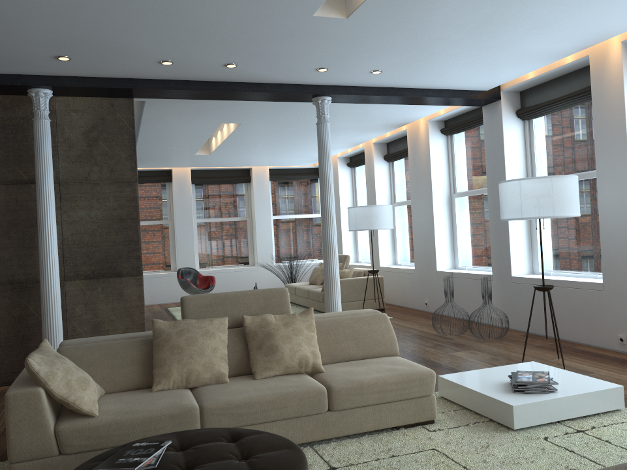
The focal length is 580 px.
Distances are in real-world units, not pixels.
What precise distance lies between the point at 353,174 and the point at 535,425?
30.6 feet

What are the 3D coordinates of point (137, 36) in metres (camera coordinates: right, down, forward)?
(-1.41, -1.60, 4.64)

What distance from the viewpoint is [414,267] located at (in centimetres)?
996

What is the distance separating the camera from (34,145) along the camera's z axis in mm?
5654

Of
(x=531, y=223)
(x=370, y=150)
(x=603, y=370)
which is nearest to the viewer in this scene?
(x=603, y=370)

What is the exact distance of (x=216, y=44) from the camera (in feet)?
16.2

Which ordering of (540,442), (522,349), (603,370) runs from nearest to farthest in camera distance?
(540,442) < (603,370) < (522,349)

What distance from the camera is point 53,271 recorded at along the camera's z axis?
566 cm

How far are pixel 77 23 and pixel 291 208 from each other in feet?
32.9

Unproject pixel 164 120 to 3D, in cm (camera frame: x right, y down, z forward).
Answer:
(-202, -155, 788)

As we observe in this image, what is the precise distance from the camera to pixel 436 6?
14.3 feet

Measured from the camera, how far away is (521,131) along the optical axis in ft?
24.0

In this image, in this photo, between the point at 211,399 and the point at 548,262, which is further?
the point at 548,262

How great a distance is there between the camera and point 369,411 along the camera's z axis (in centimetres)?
370

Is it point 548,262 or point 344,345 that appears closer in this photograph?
point 344,345

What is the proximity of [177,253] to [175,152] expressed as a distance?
3079mm

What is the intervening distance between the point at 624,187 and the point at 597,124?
71 cm

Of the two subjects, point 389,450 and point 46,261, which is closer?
point 389,450

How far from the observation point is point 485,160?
758 cm

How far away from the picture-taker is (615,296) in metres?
5.71

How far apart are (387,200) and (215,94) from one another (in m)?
5.36

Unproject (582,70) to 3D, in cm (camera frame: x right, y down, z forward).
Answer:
(295, -181, 632)

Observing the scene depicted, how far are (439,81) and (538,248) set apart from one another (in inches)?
96.5
